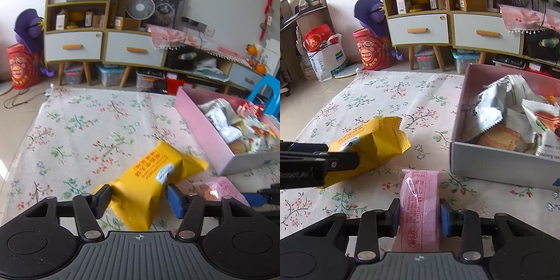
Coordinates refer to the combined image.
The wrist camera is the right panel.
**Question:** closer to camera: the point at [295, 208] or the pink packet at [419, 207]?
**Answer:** The pink packet at [419, 207]

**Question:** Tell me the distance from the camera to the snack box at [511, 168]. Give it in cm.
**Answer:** Approx. 14.6 cm

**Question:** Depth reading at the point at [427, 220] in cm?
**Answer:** Approx. 11.6 cm

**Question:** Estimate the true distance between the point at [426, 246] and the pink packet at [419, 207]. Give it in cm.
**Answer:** Approx. 3.0 cm

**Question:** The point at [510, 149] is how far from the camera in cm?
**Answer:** Approx. 16.2 cm

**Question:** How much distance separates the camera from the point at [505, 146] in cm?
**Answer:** Approx. 16.5 cm

